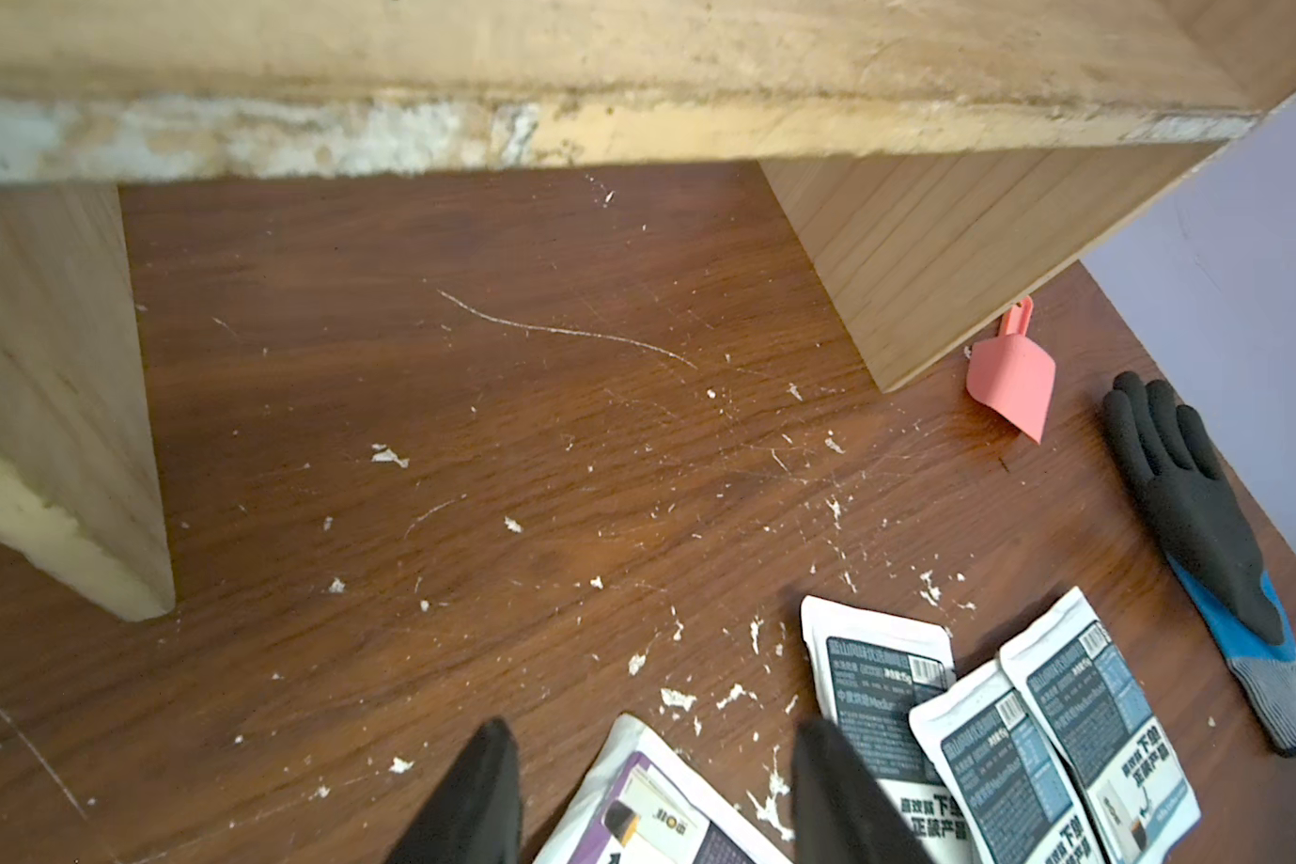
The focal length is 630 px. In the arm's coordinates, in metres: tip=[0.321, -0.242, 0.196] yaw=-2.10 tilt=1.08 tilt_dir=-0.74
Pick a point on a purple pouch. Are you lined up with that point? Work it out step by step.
Purple pouch: pixel (655, 822)
Where the gripper would land, going straight down: (470, 776)
Error right in the image ≈ 0.073 m
Error up in the image ≈ -0.013 m
Image right, in the arm's axes = (cos(yaw), sin(yaw)) = (cos(-2.10), sin(-2.10)) = (-0.505, -0.863)
Image up, in the arm's axes = (-sin(yaw), cos(yaw)) = (0.863, -0.505)
Move = error right · image right + error up · image up = 0.073 · (-0.505, -0.863) + (-0.013) · (0.863, -0.505) = (-0.048, -0.056) m
Target = tip + move = (0.321, -0.242) + (-0.048, -0.056) = (0.273, -0.298) m
Distance to move = √((-0.048)² + (-0.056)²) = 0.074 m
Lined up (within 0.02 m)? 0.074 ≥ 0.02, so no
